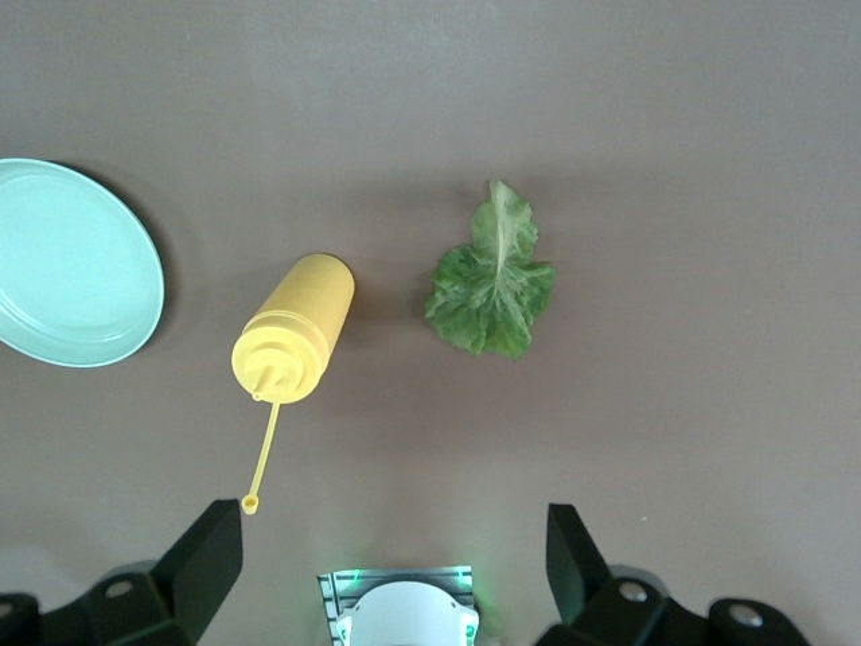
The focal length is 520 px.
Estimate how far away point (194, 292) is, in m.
0.508
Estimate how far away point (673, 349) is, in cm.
53.6
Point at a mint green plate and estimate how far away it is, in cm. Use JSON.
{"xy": [82, 279], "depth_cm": 49.6}
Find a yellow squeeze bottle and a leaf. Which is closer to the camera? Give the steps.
Yellow squeeze bottle: pixel (283, 350), depth ≈ 34.3 cm
Leaf: pixel (489, 296), depth ≈ 49.3 cm
Comparison: 34.3 < 49.3
Answer: yellow squeeze bottle
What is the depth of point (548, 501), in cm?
61.9
